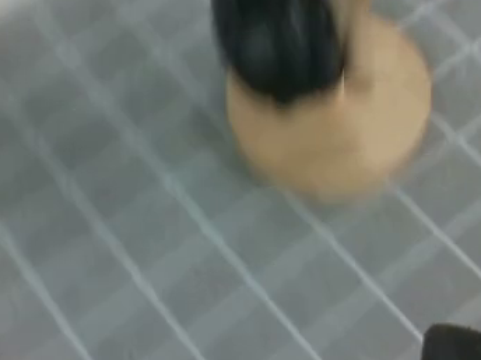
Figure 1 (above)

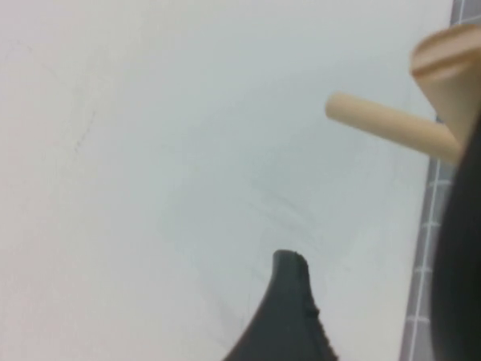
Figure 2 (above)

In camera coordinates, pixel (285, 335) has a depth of 0.079 metres.
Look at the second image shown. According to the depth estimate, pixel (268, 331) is 0.081 metres from the camera.
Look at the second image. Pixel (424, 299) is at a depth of 0.457 metres.
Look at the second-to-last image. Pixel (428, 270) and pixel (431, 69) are 0.126 metres apart.
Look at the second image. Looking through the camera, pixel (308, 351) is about 0.074 metres away.
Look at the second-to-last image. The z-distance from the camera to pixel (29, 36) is 0.555 metres.
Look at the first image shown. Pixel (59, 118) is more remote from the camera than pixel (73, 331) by 0.070 metres.
